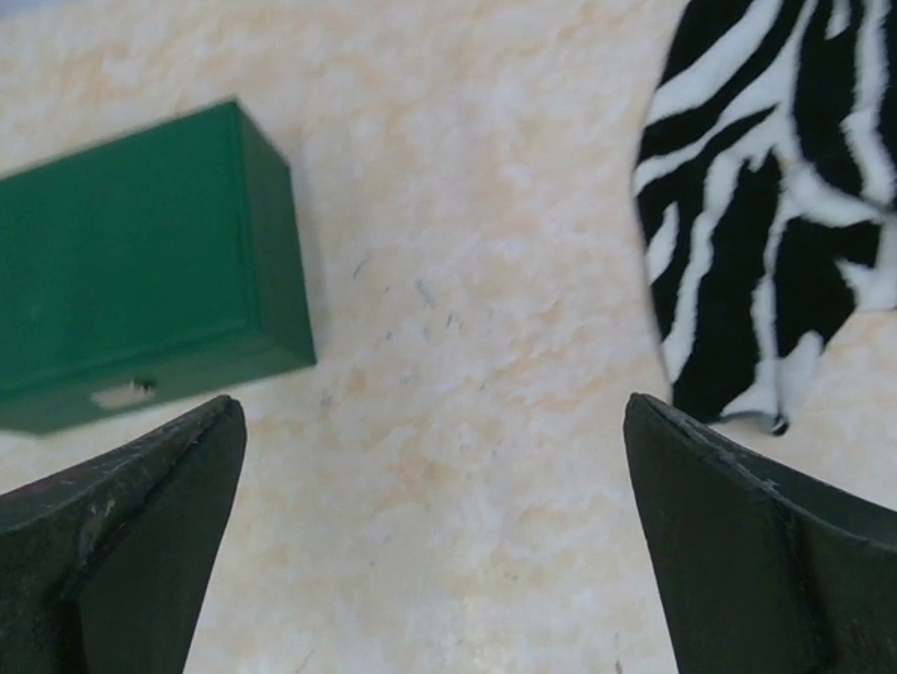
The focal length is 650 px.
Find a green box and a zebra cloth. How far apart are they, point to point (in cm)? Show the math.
Green box: pixel (125, 305), depth ≈ 40.1 cm
Zebra cloth: pixel (858, 182), depth ≈ 38.0 cm
Gap across the image ≈ 44.9 cm
Depth gap = 40.1 − 38.0 = 2.1 cm
Total distance = √(gap across the image² + depth gap²) = √(44.9² + 2.1²) = 44.9 cm
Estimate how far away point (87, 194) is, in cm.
43.5
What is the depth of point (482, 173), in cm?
47.8
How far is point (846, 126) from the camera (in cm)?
39.7
